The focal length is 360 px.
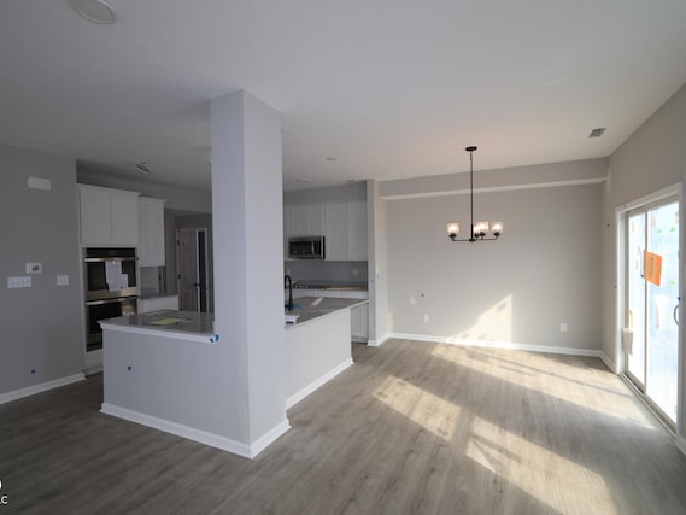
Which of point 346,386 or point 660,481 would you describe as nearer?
point 660,481

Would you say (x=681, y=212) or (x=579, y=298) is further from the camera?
(x=579, y=298)

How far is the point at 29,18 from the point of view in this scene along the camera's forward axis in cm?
168

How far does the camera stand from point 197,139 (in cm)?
356

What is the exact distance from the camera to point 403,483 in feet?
7.67

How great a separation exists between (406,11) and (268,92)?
1175 millimetres

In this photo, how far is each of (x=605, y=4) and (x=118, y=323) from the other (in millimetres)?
4023

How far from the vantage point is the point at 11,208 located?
361 cm

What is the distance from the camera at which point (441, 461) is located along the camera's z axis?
2578mm

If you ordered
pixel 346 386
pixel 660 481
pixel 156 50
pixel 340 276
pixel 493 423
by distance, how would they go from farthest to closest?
pixel 340 276 > pixel 346 386 > pixel 493 423 > pixel 660 481 > pixel 156 50

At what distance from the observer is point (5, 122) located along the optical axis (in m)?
2.97

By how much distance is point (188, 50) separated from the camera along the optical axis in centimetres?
201

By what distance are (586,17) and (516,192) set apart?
3.67 meters

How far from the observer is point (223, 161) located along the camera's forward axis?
103 inches

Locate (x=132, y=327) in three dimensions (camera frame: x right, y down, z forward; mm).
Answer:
(-1850, 613, 3077)

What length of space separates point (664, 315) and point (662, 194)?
1.06m

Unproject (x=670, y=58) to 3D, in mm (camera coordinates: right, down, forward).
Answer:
(2031, -1235, 2305)

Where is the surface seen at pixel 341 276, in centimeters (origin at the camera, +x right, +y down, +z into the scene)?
(-3, 36, 665)

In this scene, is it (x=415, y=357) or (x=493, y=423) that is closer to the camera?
(x=493, y=423)

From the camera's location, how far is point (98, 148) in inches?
149

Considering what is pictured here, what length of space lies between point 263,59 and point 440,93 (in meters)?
1.31

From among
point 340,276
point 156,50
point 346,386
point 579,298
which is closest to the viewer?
point 156,50

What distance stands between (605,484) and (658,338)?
175 centimetres
